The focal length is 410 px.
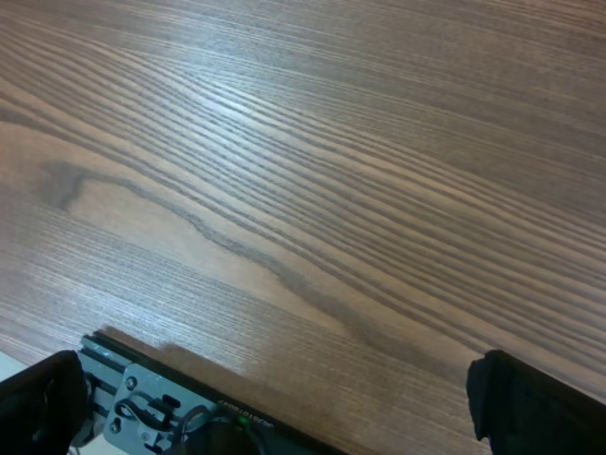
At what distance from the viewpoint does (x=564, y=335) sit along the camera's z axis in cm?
29.6

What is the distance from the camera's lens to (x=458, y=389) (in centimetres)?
30.5

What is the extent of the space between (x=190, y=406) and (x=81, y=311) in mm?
132

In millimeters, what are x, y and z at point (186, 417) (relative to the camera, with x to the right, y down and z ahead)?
(-89, 145, 308)

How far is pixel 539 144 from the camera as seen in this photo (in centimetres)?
30.3

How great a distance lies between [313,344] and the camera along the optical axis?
0.321 meters

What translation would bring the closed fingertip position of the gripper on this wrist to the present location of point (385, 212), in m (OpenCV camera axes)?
(0.068, -0.045, 0.222)

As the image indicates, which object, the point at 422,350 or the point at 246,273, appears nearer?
the point at 422,350

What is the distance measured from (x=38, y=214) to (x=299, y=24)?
0.931 feet

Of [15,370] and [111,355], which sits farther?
[15,370]

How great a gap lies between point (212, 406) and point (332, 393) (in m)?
0.092

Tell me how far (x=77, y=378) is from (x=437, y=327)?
0.267 metres

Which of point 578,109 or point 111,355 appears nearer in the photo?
point 578,109

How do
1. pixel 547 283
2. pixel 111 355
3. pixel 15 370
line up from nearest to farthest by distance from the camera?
pixel 547 283
pixel 111 355
pixel 15 370

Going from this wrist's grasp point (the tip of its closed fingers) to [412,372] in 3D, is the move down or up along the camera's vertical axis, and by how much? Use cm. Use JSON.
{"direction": "down", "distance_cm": 7.4}

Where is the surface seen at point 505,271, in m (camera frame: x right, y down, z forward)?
(0.147, 0.032, 0.304)

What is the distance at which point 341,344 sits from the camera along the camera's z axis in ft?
1.044

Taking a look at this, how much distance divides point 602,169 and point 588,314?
0.102m

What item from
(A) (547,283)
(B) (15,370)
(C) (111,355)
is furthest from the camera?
(B) (15,370)

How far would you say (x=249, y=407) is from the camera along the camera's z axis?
323 millimetres

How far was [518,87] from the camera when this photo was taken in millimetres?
306

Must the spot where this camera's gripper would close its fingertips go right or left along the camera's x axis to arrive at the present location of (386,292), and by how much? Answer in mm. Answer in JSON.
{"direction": "right", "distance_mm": 69}

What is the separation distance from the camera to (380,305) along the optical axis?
31.5cm

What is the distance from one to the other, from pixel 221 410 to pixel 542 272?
25.6cm

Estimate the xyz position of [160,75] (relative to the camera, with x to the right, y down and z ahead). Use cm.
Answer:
(-12.3, -13.1, 34.8)

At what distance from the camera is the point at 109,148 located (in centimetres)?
35.2

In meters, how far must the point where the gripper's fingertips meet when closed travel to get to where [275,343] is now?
0.238
